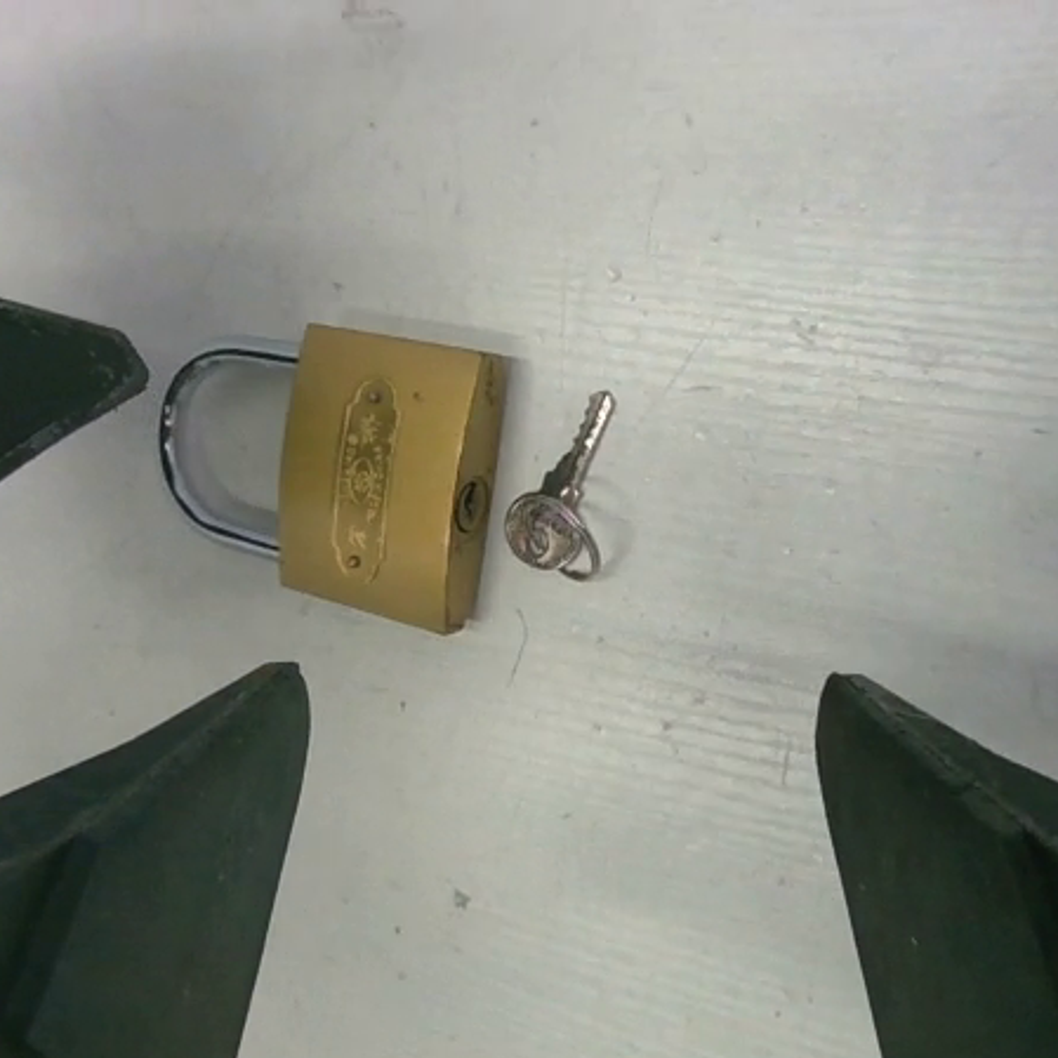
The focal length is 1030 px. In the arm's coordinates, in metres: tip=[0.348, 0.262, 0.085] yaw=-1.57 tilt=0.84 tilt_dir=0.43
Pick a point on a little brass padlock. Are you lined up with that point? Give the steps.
Little brass padlock: pixel (375, 529)
Spot straight below the gripper: (724, 602)
Offset right in the picture ≈ -0.079 m
Offset up in the picture ≈ 0.015 m
Picture right, in the arm's axes = (cos(yaw), sin(yaw)) = (cos(-1.57), sin(-1.57)) = (0.001, -1.000)
Picture up, in the arm's axes = (-sin(yaw), cos(yaw)) = (1.000, 0.001)
Move = offset right * picture right + offset up * picture up = -0.079 * (0.001, -1.000) + 0.015 * (1.000, 0.001) = (0.015, 0.079) m
Goal = tip + move = (0.348, 0.262) + (0.015, 0.079) = (0.363, 0.341) m
Distance to move = sqrt(0.015^2 + 0.079^2) = 0.080 m
Lined up (within 0.02 m)? 0.080 >= 0.02, so no
